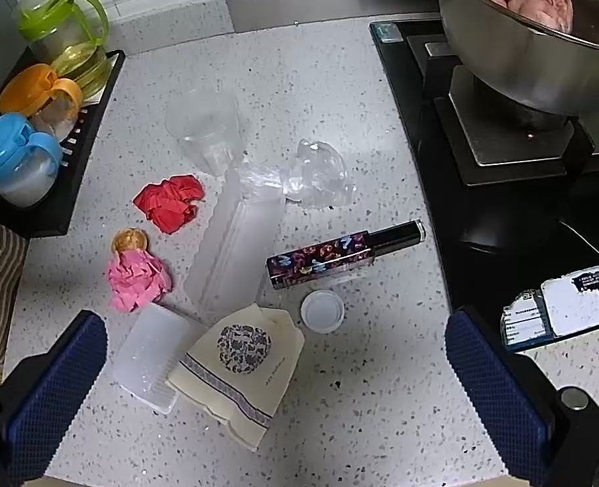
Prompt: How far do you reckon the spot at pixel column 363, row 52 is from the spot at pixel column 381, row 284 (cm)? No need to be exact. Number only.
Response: 29

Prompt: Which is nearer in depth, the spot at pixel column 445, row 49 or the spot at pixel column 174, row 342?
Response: spot at pixel column 174, row 342

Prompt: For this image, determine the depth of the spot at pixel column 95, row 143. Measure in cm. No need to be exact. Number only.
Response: 43

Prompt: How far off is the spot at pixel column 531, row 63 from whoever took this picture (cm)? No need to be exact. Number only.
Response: 24

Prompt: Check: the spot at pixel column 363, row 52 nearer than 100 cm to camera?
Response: Yep.

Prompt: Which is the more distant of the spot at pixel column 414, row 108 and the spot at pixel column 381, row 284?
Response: spot at pixel column 414, row 108

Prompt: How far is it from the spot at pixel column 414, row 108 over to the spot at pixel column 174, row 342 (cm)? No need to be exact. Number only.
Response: 32

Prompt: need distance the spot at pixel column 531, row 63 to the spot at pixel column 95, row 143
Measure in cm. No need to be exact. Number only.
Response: 46

